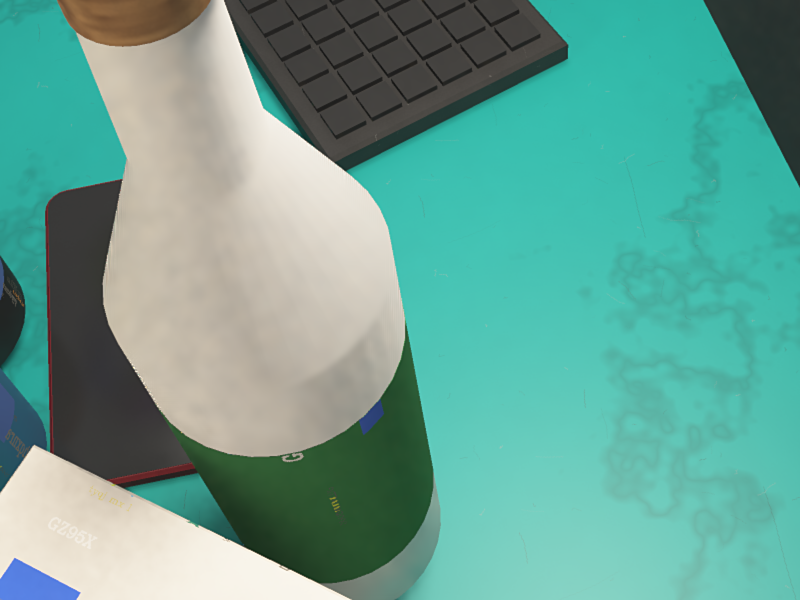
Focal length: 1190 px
(1) At what distance from the camera does pixel (128, 570) appear? Roughly is fine. Don't use digits.
Solution: three hundred ten millimetres
(2) How far back from pixel (338, 300) is pixel (87, 203) along the optical axis? Roughly is fine. Don't use digits.
Solution: two hundred sixty-four millimetres
(3) Pixel (213, 43) and pixel (679, 313): which one is nearer to the camera?
Solution: pixel (213, 43)
(4) Do you think pixel (380, 523) or pixel (431, 551) is closer to the camera?
Solution: pixel (380, 523)
(5) Quick check: how far is pixel (87, 203) from pixel (679, 313)? Roughly is fine. Don't use digits.
Solution: two hundred seventy-one millimetres
